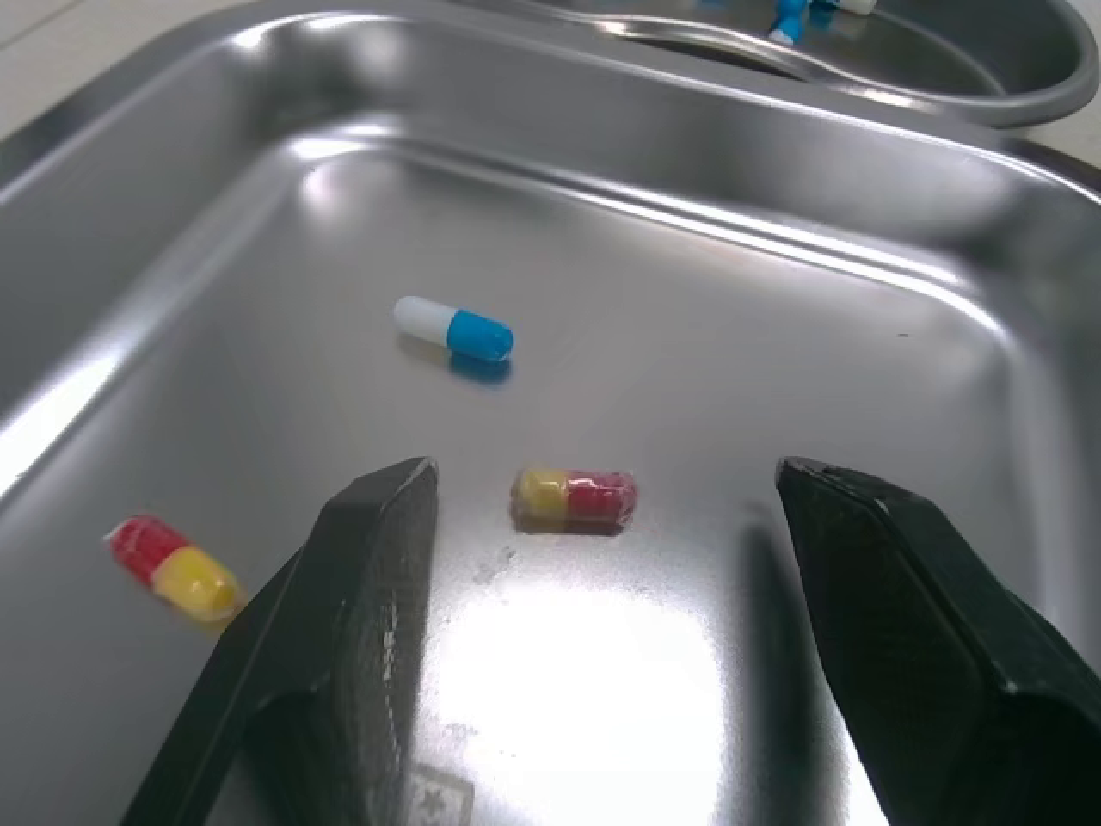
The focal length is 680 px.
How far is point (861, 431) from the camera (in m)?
0.116
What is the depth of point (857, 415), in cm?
11.8
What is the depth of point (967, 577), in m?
0.066
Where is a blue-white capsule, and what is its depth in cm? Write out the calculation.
Pixel: (468, 334)
Edges: (394, 309), (511, 348)
Size in pixels = √((511 − 394)² + (348 − 309)²) = 123 px
Physical size ≈ 2.3 cm
Distance from the camera = focal length × physical size ÷ size in pixels = 680 × 2.3 ÷ 123 = 12.7 cm
